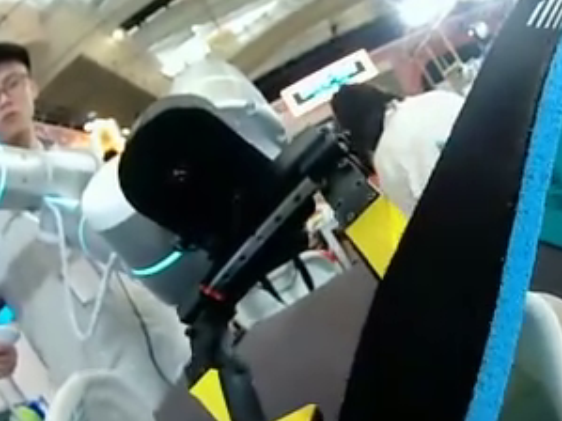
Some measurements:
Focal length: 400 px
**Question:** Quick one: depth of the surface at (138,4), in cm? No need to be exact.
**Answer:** 513 centimeters.

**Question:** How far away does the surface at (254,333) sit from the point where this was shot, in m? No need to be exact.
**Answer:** 0.75 meters.

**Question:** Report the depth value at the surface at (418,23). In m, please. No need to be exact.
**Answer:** 5.80 meters.

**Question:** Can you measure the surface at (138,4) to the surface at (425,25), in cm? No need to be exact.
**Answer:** 449 centimeters.

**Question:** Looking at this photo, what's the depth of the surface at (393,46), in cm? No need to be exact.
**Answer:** 601 centimeters.

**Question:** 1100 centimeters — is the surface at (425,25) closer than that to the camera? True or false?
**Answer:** True.

